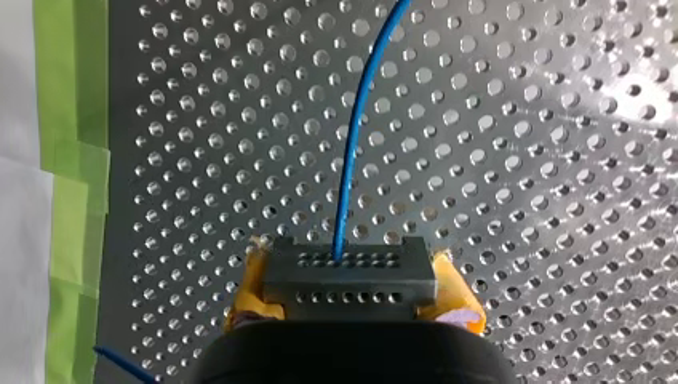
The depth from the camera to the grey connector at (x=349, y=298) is 11.9 centimeters.
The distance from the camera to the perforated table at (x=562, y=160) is 27.4 centimeters.
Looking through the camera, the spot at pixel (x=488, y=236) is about 29.3 centimeters away.
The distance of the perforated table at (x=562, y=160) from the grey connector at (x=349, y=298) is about 20.4 centimeters.
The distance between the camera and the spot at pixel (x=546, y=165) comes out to 27.7 centimeters.
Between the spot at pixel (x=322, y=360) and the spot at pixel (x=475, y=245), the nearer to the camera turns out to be the spot at pixel (x=322, y=360).
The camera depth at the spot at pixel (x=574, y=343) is 30.4 centimeters.
